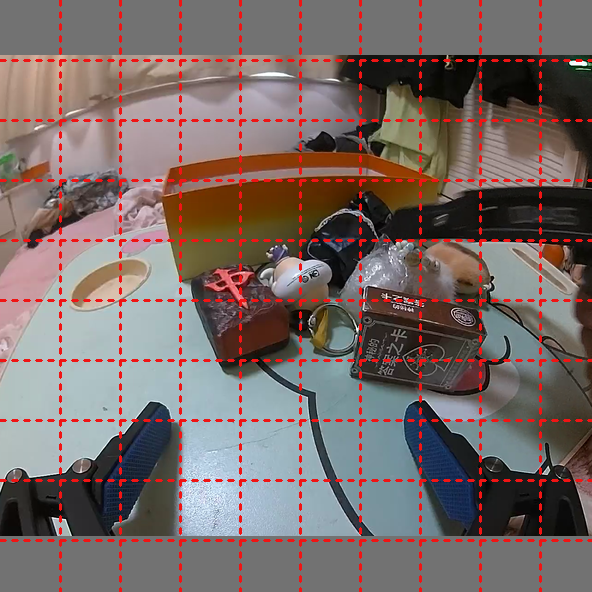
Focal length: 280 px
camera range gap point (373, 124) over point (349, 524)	114.9 centimeters
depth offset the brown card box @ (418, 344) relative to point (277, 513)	3.2 centimeters
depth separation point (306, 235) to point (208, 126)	97.9 centimeters
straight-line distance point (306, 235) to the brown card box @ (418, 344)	12.9 centimeters
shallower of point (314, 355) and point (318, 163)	Point (314, 355)
